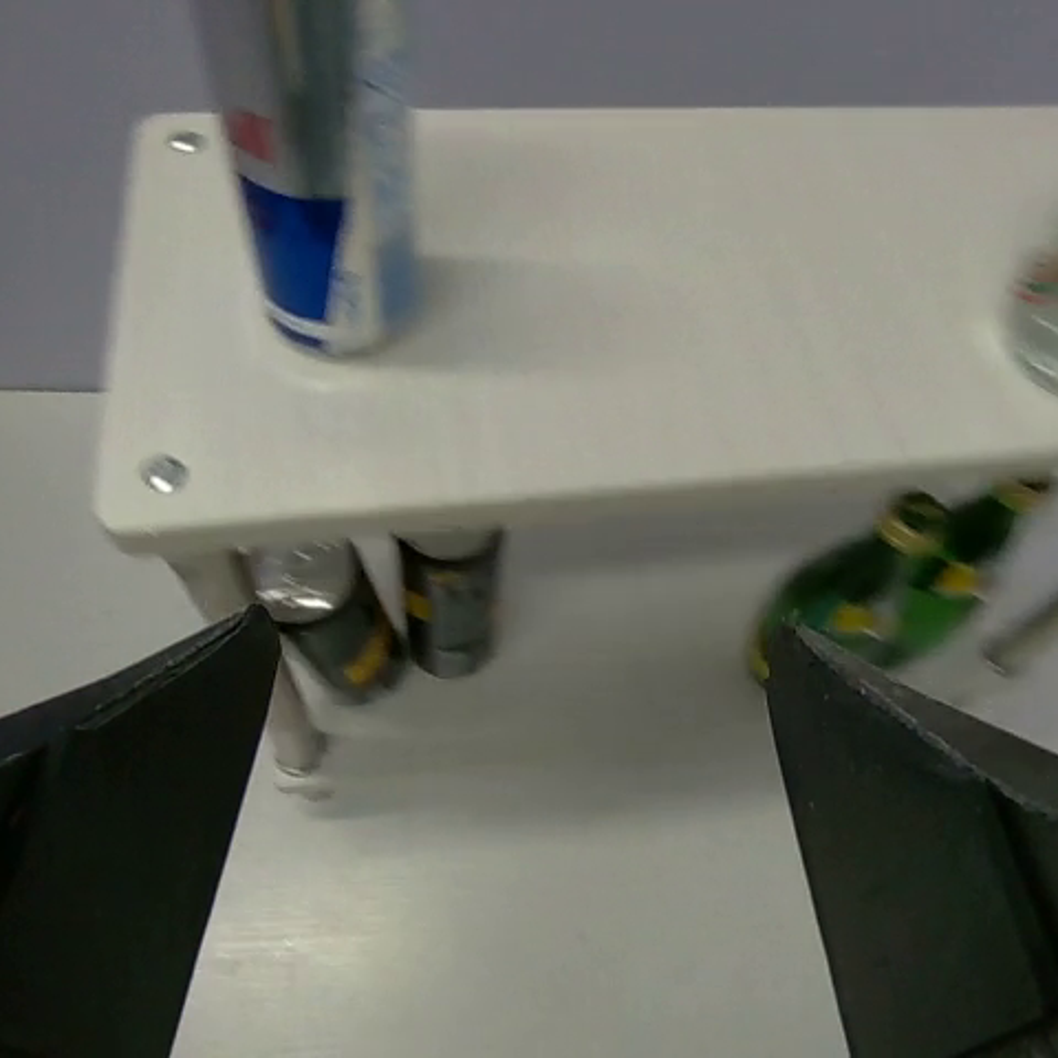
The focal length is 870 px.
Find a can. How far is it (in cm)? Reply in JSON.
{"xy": [307, 76], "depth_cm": 20.4}
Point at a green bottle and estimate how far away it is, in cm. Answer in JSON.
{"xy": [843, 594], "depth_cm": 44.9}
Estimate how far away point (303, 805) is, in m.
0.548
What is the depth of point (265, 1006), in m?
0.490
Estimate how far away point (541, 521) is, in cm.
28.3
